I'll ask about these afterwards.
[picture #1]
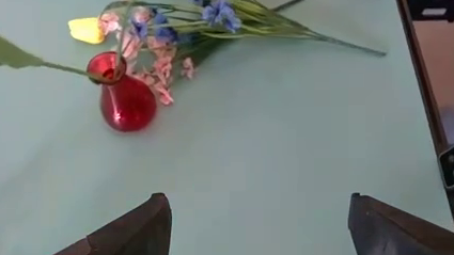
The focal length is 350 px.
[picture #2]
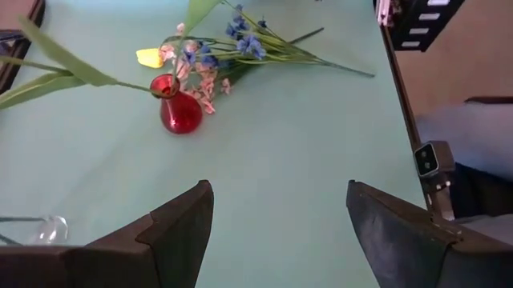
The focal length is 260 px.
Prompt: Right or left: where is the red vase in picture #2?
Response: left

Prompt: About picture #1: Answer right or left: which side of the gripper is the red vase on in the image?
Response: left

